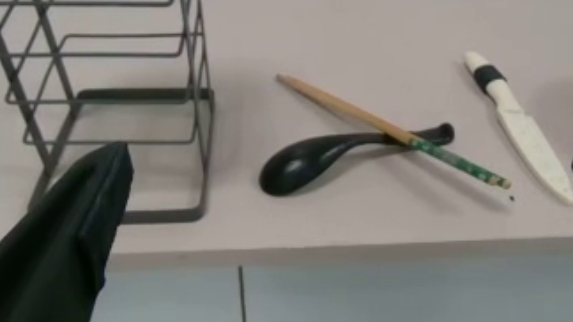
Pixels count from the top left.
Which one is less deep in the scene, the surface at (59, 319) or the surface at (216, 222)? Answer in JSON. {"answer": "surface at (59, 319)"}
Which one is less deep in the scene, the surface at (534, 273) or the surface at (53, 278)? Answer in JSON. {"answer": "surface at (53, 278)"}
Which one is less deep in the scene, the surface at (103, 38) or the surface at (448, 250)? Answer in JSON. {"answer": "surface at (448, 250)"}
Estimate depth: the surface at (61, 94). In m, please. Round it. Answer in JSON. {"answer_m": 0.51}
Estimate the distance that separates the surface at (103, 38) and the surface at (61, 94). In m, please. Round it. Answer in JSON. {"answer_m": 0.11}
